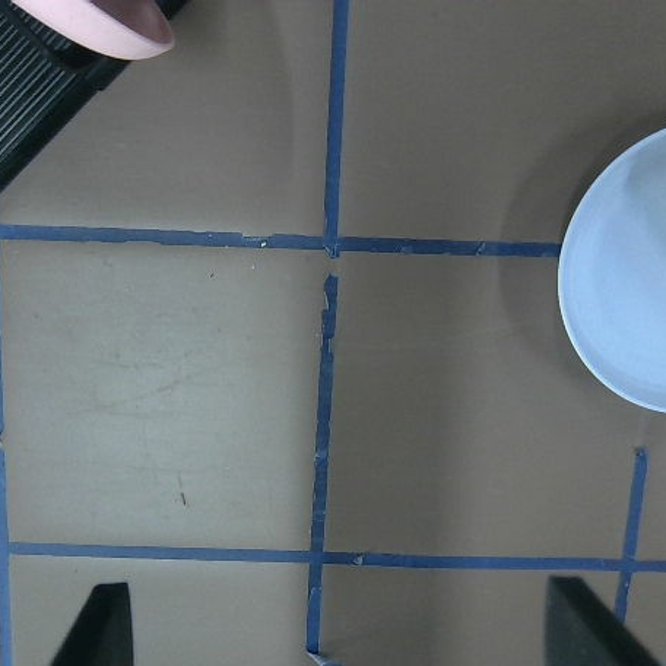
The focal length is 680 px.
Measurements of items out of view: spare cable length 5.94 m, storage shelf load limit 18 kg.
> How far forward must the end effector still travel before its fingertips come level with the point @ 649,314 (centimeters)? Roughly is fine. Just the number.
33
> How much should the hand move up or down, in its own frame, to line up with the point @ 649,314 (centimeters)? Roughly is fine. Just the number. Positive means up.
5
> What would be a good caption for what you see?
Blue tape grid on a workspace surface
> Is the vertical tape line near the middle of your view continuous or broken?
Broken, with a small gap
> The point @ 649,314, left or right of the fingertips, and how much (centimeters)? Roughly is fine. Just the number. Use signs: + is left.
-25
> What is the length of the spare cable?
5.94 m
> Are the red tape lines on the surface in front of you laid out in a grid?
The grid's tape is blue, not red
